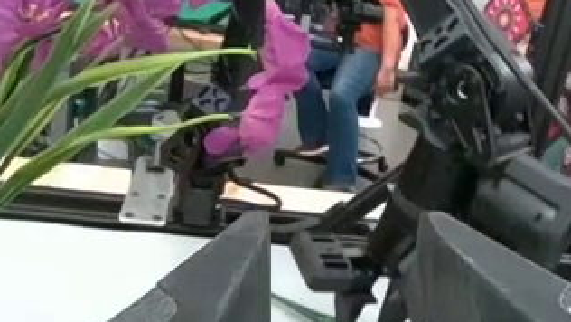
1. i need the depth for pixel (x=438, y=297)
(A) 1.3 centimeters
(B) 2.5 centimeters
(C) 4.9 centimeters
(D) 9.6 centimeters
(D) 9.6 centimeters
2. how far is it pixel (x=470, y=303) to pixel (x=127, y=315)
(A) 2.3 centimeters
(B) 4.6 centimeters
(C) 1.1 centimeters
(B) 4.6 centimeters
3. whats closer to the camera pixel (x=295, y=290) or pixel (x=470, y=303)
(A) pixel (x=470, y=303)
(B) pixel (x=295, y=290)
(A) pixel (x=470, y=303)
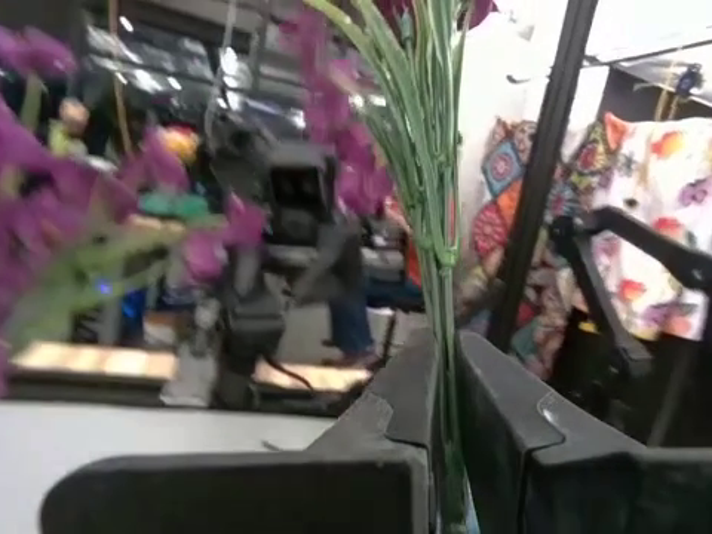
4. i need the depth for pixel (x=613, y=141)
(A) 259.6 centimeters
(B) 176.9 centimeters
(A) 259.6 centimeters
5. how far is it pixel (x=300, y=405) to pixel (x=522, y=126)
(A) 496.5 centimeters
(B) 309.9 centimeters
(B) 309.9 centimeters
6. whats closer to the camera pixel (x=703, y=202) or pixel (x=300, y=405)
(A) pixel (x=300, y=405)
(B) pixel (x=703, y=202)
(A) pixel (x=300, y=405)
